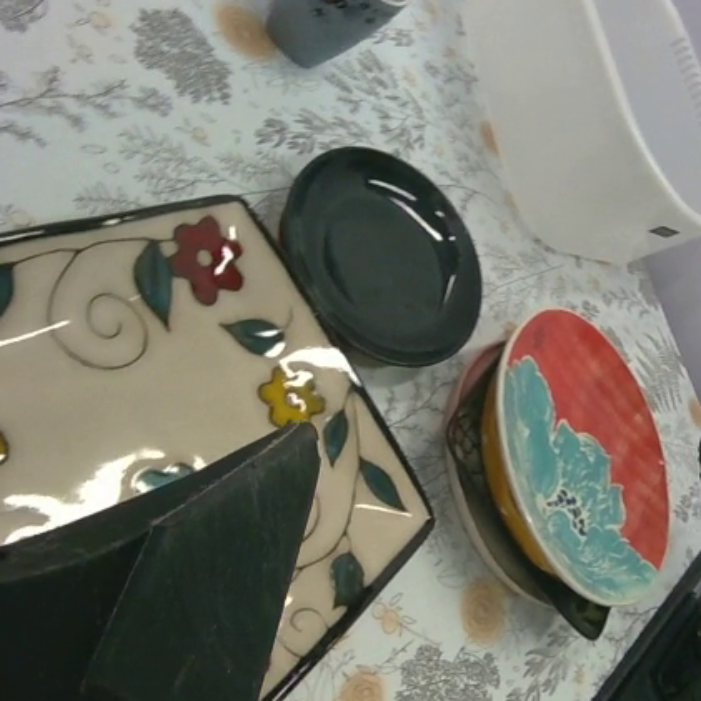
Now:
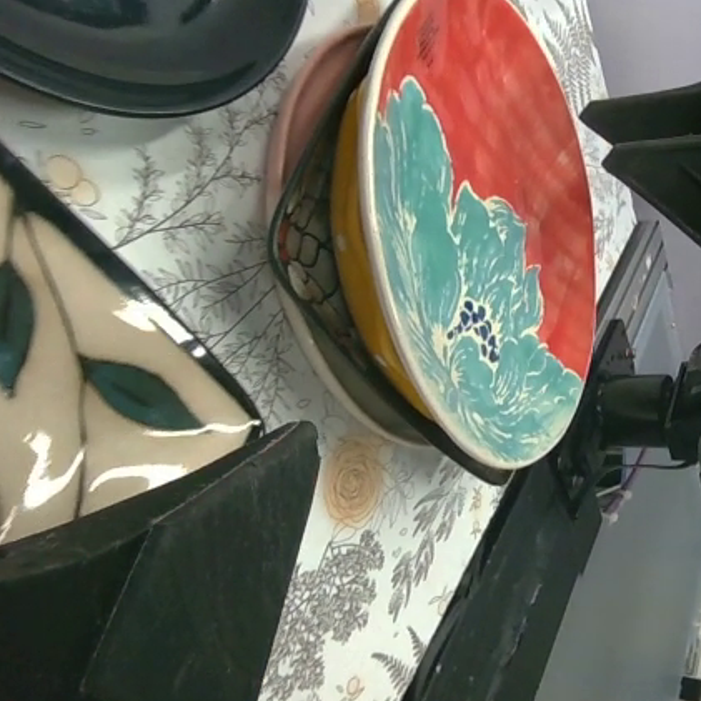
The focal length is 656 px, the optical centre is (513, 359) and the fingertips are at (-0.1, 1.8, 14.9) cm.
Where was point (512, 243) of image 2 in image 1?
[598, 465]
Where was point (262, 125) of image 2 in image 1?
[448, 385]
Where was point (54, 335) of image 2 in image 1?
[352, 445]
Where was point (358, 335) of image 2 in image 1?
[491, 497]
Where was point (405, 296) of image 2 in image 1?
[518, 466]
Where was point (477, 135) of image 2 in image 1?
[572, 395]
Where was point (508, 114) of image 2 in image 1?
[595, 387]
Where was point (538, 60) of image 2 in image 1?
[615, 358]
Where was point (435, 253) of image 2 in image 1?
[541, 454]
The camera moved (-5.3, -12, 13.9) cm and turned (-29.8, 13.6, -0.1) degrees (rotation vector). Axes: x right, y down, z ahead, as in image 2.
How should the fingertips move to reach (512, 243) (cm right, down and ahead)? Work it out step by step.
Match in image 1: (598, 465)
Lens distortion: small
With the camera's turn undone = (598, 465) rotated by (29.8, -13.6, 0.1) degrees = (438, 111)
Disparity in y = 111 - 243 = -132 px
Pixels from centre = 111 - 359 = -248 px
Depth = (focal length * move down - pixels from centre * move ahead) / disparity = (656 * (-12) - (-248) * 13.9) / (-132) = (-7872 - (-3447.2)) / (-132) = -4424.8 / (-132) = 33.5 cm
Right of the camera = (x - centre x) * depth / focal length = (512 - 513) * 33.5 / 656 = -0.1 cm
Down from the camera = (y - centre y) * depth / focal length = (243 - 359) * 33.5 / 656 = -5.9 cm
Offset = (right, down, depth) - fingertips = (-0.1, -5.9, 33.5) - (-0.1, 1.8, 14.9) = (0.0, -7.7, 18.6) cm
Is that point where the fingertips would close? no
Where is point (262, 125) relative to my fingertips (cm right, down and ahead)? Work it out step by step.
Match in image 1: (448, 385)
Lens distortion: small
With the camera's turn undone = (448, 385) rotated by (29.8, -13.6, 0.1) degrees = (260, 5)
Disparity in y = 5 - 125 = -120 px
Pixels from centre = 5 - 359 = -354 px
Depth = (focal length * move down - pixels from centre * move ahead) / disparity = (656 * (-12) - (-354) * 13.9) / (-120) = (-7872 - (-4920.6)) / (-120) = -2951.4 / (-120) = 24.6 cm
Right of the camera: about -9.5 cm
Down from the camera: about -8.9 cm
Offset = (right, down, depth) - fingertips = (-9.5, -8.9, 24.6) - (-0.1, 1.8, 14.9) = (-9.4, -10.7, 9.7) cm
Is that point where the fingertips would close? no
